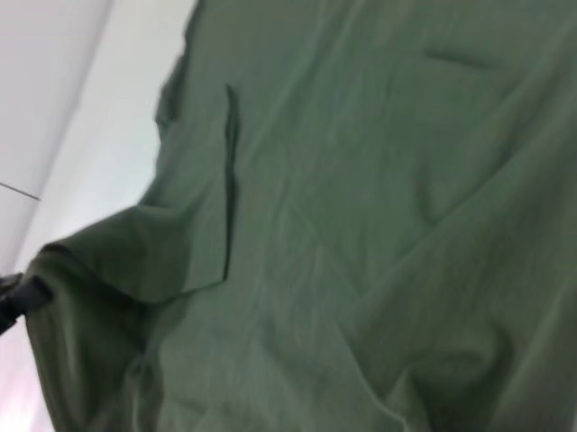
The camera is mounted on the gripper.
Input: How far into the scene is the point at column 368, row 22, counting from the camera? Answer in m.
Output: Around 0.355 meters
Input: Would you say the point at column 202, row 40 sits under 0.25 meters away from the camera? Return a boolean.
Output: False
